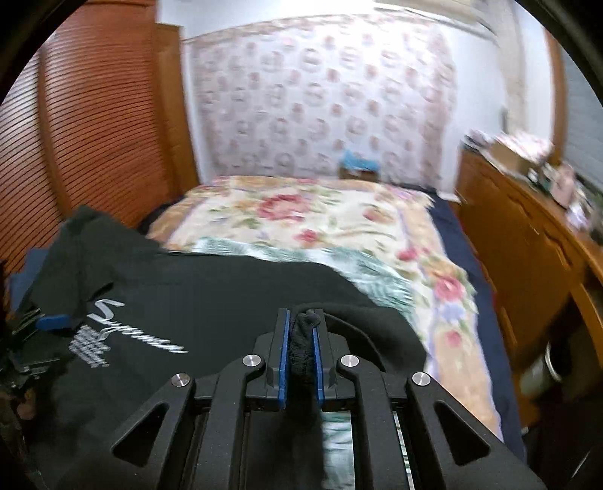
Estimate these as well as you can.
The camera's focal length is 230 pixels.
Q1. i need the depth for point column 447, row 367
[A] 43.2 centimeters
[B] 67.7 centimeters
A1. A

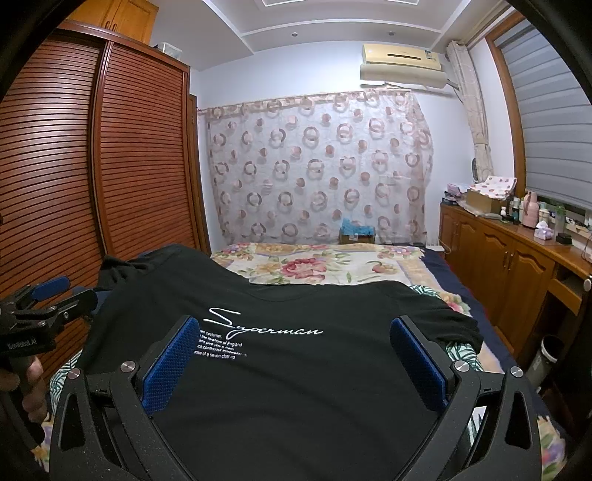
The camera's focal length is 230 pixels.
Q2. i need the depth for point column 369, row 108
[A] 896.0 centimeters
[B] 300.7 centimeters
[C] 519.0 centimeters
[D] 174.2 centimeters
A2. D

